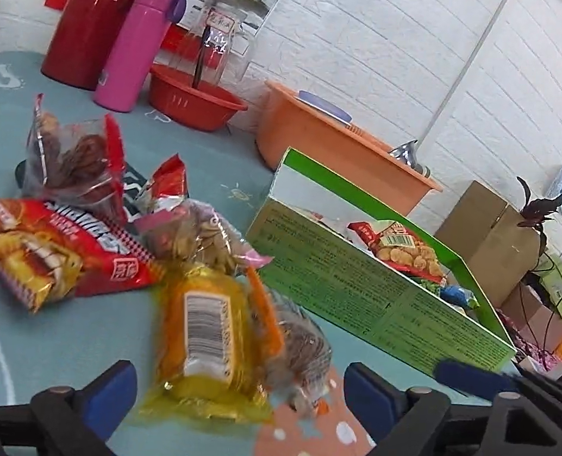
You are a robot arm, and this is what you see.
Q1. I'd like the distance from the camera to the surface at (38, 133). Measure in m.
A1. 0.219 m

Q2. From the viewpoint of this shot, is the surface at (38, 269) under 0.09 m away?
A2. nope

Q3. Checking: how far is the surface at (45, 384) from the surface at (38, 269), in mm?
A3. 55 mm

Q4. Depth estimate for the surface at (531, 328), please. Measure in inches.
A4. 37.6 in

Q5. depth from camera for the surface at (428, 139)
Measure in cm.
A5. 89.3 cm

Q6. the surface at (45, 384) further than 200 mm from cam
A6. nope

